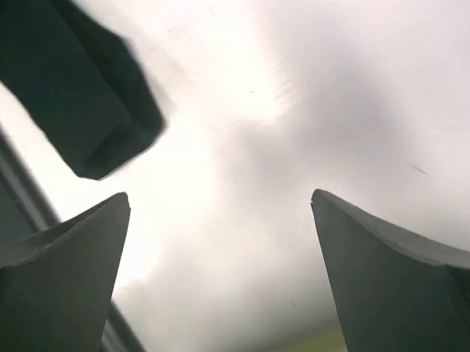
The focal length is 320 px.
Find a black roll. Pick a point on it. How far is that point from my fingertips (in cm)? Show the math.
Where the fingertips would meet: at (219, 194), depth ≈ 14.9 cm
Black roll: at (66, 83), depth ≈ 33.0 cm
Forward = object depth - fingertip depth = 33.0 - 14.9 = 18.1 cm
Right of the fingertips ≈ -15.9 cm
Down from the fingertips ≈ -9.2 cm
Distance = sqrt(forward^2 + right^2 + down^2) = sqrt(18.1^2 + (-15.9)^2 + (-9.2)^2) = 25.8 cm
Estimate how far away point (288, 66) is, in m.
0.312
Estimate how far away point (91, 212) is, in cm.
11.6
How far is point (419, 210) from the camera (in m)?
0.305
